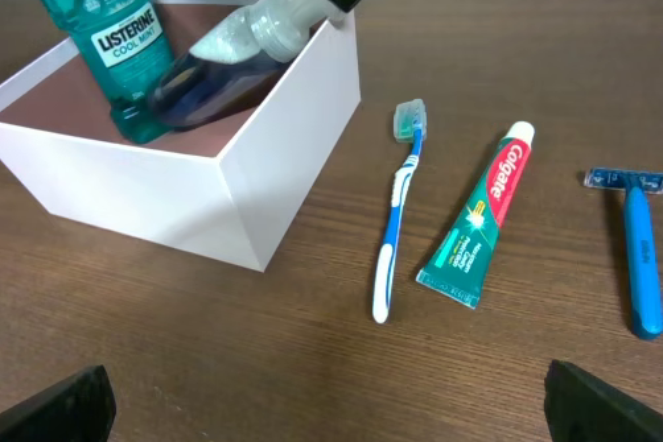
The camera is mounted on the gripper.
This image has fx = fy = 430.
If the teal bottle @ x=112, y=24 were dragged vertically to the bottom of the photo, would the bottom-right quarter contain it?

no

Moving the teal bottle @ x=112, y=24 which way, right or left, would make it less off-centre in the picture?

right

